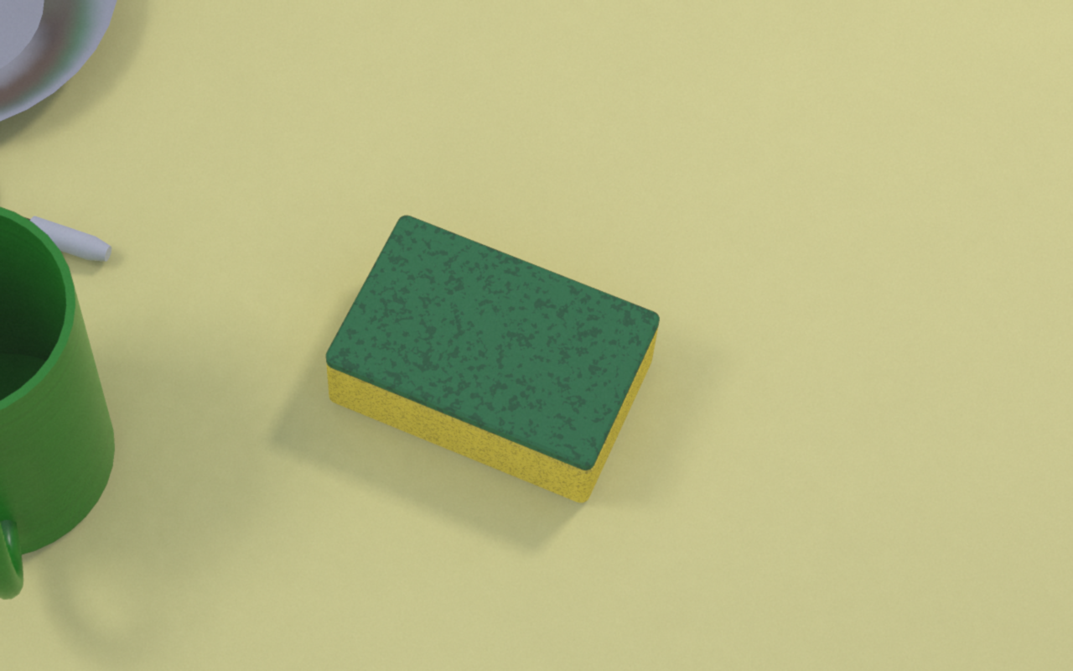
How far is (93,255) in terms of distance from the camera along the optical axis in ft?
2.890

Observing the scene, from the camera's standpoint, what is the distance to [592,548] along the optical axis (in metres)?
0.841

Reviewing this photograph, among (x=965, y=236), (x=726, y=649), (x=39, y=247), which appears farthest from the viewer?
(x=965, y=236)

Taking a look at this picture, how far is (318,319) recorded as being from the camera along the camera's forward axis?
34.70 inches

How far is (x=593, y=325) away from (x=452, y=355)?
0.053m

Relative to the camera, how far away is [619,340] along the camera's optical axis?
843 mm

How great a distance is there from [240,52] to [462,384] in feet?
0.644

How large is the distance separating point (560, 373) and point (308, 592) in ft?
0.396

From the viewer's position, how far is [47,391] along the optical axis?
74.9 cm

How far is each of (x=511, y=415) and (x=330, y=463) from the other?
0.075 metres

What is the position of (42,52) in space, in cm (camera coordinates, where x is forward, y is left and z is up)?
(92.1, 19.9, 11.4)

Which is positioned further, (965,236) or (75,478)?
(965,236)

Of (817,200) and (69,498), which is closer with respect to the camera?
(69,498)

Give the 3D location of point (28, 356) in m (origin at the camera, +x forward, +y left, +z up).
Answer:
(0.862, 0.191, -0.008)

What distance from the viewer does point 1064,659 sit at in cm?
82.8

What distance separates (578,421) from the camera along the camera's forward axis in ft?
2.711

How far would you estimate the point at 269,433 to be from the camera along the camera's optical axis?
85.8 centimetres

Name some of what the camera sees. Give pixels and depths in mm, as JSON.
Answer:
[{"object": "sponge", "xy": [492, 357], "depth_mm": 837}]
